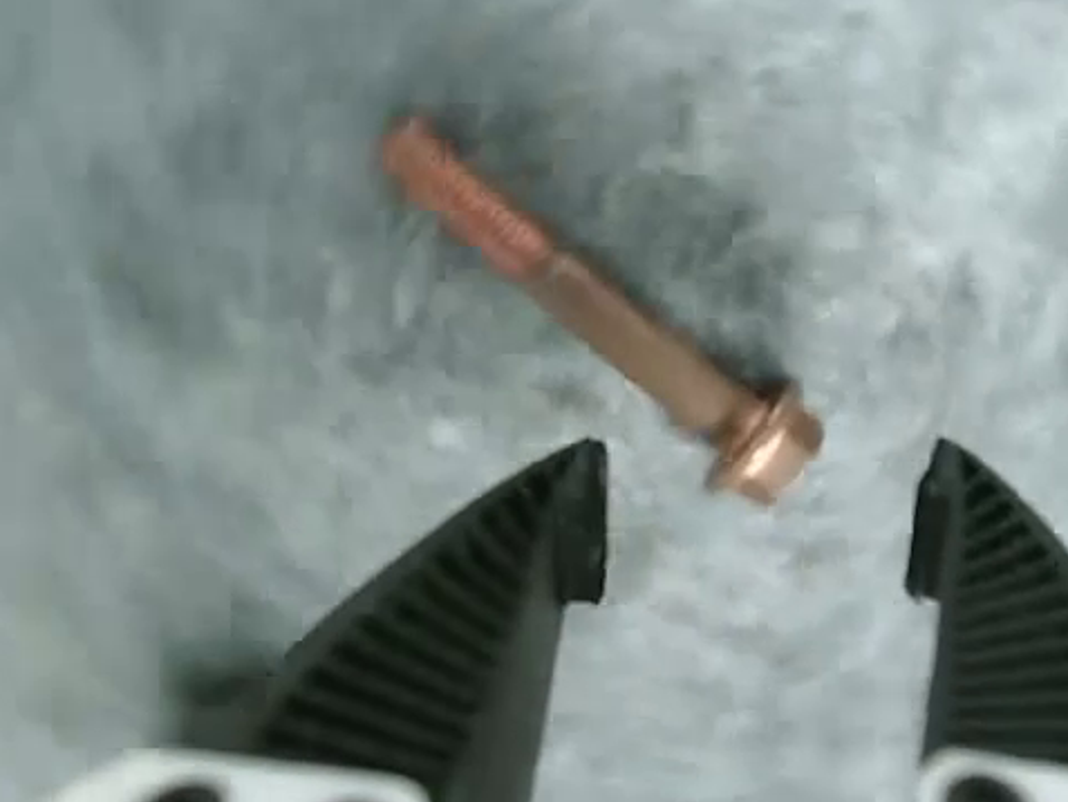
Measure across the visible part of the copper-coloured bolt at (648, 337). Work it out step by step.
True size ≈ 7.7 cm
Endpoints: (412, 116), (796, 476)
Size in the image = √((796 − 412)² + (476 − 116)²) = 526 px
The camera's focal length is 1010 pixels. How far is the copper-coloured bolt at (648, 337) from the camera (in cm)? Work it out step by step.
Depth = focal length × true size ÷ size in the image = 1010 × 7.7 ÷ 526 = 14.8 cm
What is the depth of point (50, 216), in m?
0.157
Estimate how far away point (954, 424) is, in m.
0.151
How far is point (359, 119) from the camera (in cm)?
14.8
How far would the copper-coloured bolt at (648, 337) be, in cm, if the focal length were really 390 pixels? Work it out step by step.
Depth = focal length × true size ÷ size in the image = 390 × 7.7 ÷ 526 = 5.7 cm
